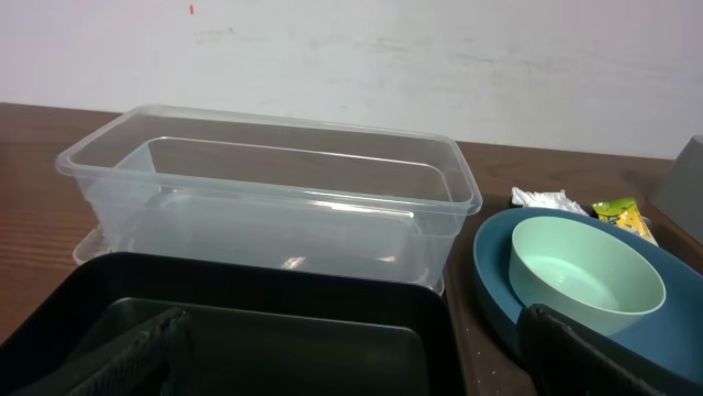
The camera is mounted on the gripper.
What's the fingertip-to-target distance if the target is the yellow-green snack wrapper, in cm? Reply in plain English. Close to 44.8 centimeters.
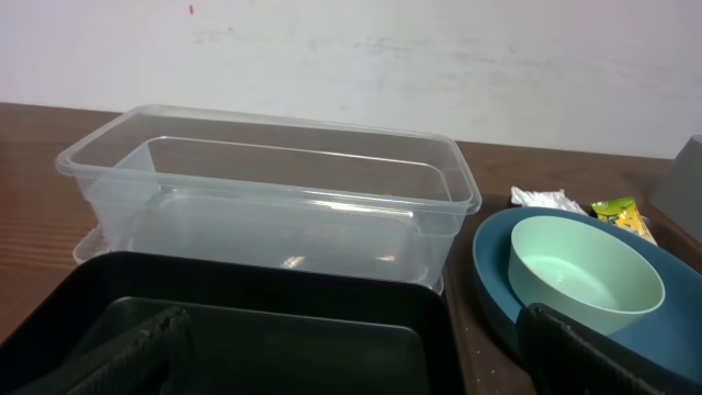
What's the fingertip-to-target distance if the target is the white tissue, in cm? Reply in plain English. Close to 40.5 centimeters.
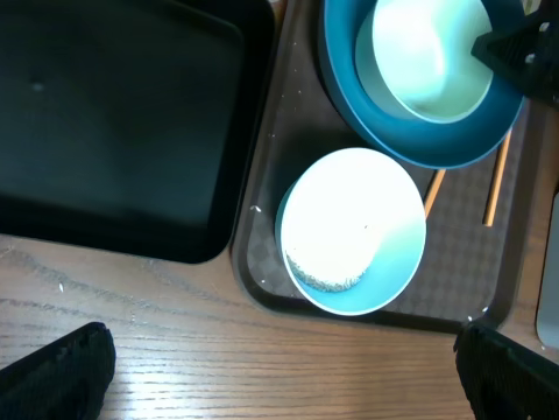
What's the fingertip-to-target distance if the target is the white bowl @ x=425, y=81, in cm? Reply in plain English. Close to 30.4 centimeters.
